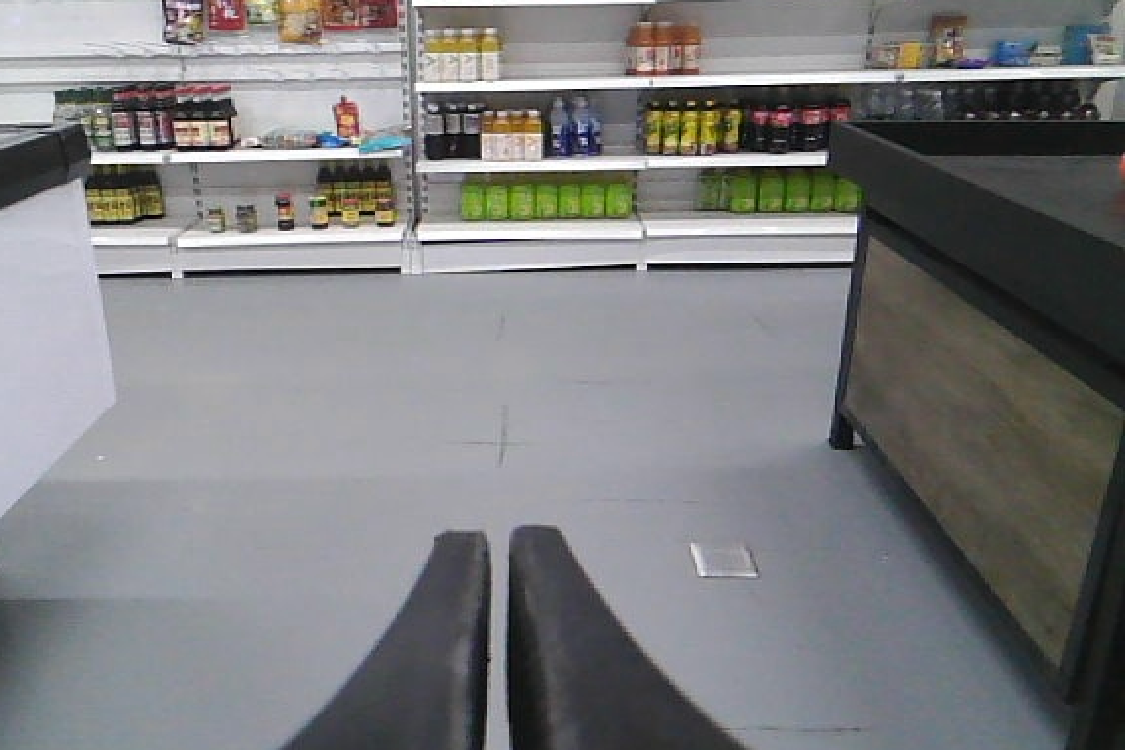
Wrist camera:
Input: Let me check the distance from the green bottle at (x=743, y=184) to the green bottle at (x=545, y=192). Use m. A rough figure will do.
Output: Close to 0.78 metres.
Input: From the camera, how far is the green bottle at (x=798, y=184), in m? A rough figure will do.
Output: I'd say 3.84 metres.
